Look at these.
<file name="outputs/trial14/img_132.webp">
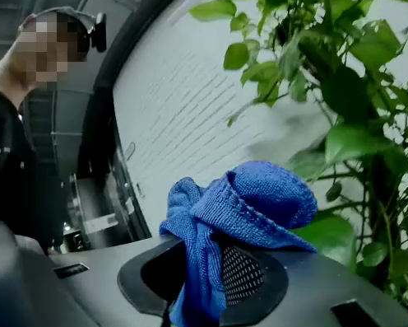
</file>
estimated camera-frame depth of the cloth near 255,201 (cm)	8.1
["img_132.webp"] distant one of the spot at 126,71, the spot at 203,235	spot at 126,71
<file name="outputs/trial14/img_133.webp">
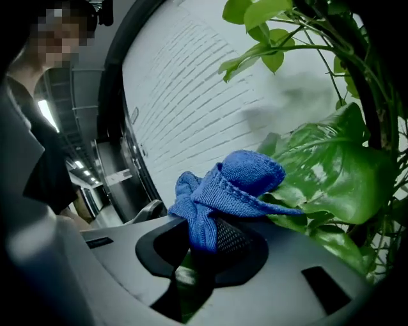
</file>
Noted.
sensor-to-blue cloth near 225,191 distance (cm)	7.9
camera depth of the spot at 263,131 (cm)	43.6
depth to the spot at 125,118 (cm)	124.2
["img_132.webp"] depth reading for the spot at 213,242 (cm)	7.9
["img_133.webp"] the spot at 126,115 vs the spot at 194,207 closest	spot at 194,207
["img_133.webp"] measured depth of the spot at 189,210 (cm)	8.9
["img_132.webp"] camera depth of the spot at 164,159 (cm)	106.4
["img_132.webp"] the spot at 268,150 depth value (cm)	60.9
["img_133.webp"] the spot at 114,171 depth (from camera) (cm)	231.6
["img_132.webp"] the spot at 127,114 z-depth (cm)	145.7
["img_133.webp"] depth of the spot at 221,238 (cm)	7.7
